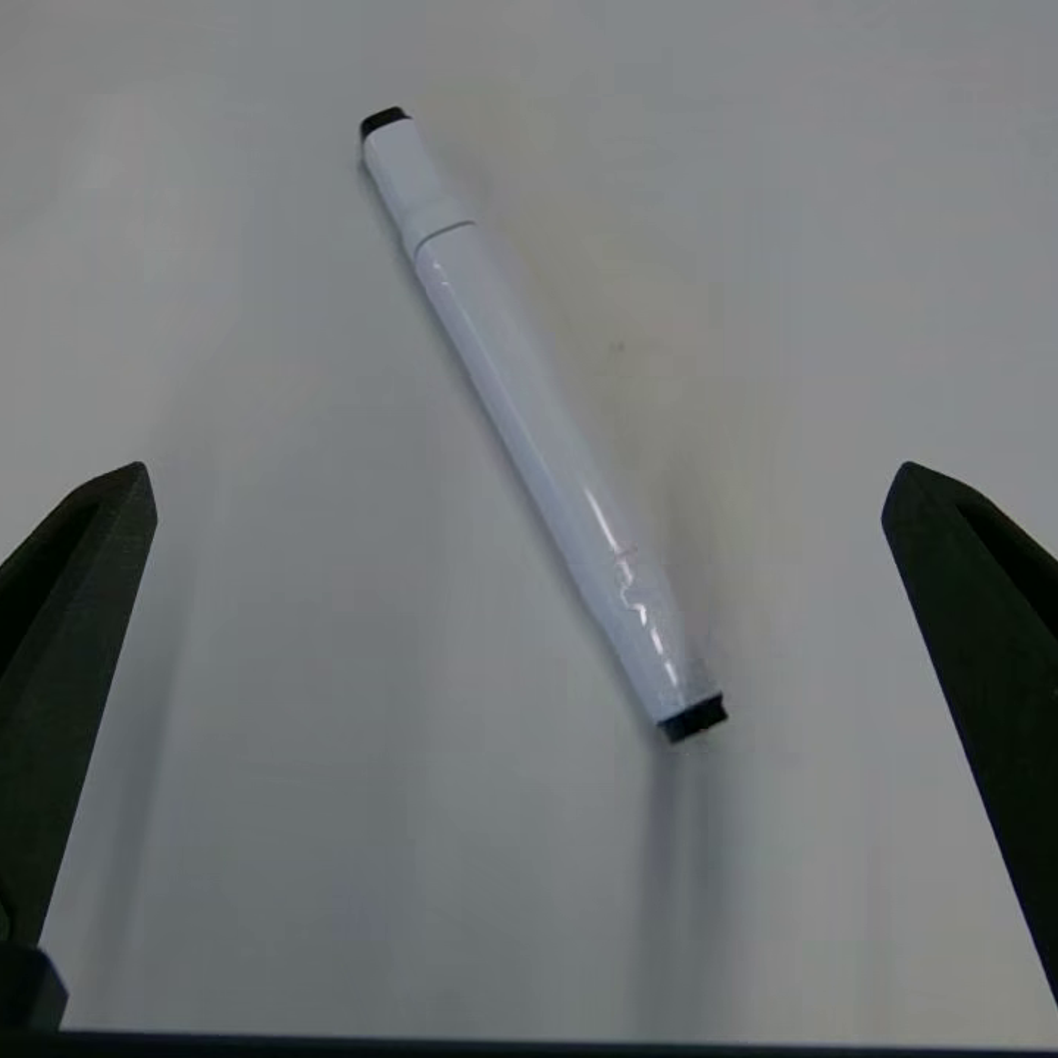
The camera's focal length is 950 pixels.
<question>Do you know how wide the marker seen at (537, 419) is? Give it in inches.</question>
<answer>0.7 inches</answer>
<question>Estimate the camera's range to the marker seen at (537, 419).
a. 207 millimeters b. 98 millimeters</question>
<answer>a.</answer>
